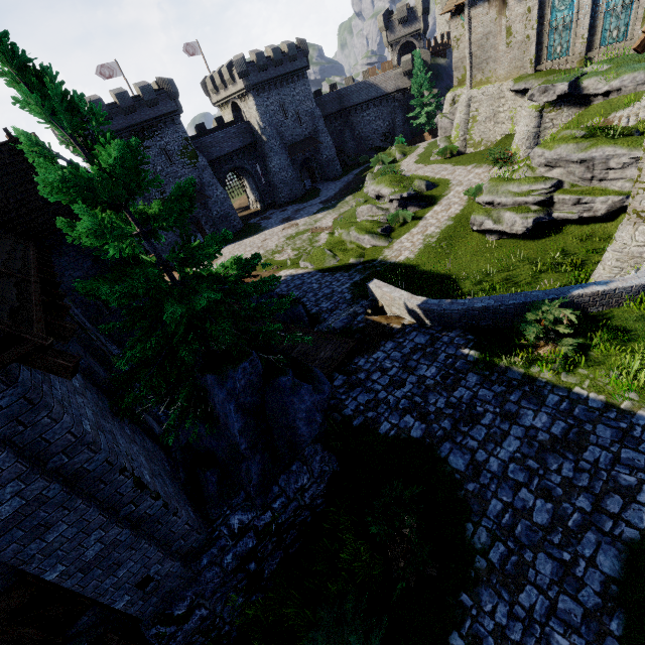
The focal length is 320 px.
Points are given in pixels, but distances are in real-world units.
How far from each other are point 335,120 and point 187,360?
55714 mm

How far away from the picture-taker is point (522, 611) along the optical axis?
18.9ft

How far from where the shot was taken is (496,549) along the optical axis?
6.29 m

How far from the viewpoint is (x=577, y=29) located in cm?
2116

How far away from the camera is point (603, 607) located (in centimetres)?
538

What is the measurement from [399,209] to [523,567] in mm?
20011

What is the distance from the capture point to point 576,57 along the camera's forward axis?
2180cm

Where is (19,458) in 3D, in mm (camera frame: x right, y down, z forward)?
(-3775, 1689, 4020)

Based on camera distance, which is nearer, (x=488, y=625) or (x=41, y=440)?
(x=41, y=440)

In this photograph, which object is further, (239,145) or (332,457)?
(239,145)

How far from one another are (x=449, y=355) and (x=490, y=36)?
28668 millimetres

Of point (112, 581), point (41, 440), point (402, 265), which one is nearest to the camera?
point (41, 440)

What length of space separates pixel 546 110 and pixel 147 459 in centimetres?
2813

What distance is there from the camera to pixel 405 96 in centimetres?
4791

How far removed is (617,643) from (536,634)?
112 cm

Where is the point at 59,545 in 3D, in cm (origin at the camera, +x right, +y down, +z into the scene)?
(-370, 314, 454)

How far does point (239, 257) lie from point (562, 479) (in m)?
9.01

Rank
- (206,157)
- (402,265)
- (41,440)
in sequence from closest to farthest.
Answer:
(41,440) < (402,265) < (206,157)

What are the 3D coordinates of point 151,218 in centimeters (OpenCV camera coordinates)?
(-387, -236, 731)

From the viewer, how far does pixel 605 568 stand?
5.54m

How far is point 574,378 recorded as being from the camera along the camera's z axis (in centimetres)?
772

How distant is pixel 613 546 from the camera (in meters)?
5.59

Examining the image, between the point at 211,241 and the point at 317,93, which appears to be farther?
the point at 317,93
